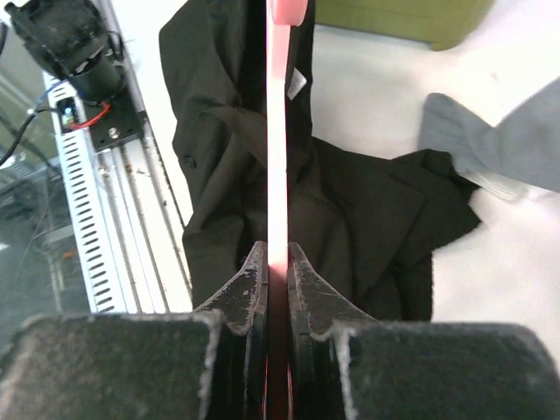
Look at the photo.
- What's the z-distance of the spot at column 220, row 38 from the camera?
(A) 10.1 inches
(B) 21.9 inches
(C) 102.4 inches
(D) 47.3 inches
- (A) 10.1 inches
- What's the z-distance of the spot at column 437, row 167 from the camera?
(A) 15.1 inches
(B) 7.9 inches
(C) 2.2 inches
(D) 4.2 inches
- (A) 15.1 inches
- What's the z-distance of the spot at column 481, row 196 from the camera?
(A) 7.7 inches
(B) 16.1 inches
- (B) 16.1 inches
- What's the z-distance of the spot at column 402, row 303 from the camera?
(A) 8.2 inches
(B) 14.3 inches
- (B) 14.3 inches
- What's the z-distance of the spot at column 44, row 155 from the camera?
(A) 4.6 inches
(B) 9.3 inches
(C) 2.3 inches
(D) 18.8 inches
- (D) 18.8 inches
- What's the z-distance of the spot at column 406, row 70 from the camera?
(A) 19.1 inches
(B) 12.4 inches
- (A) 19.1 inches
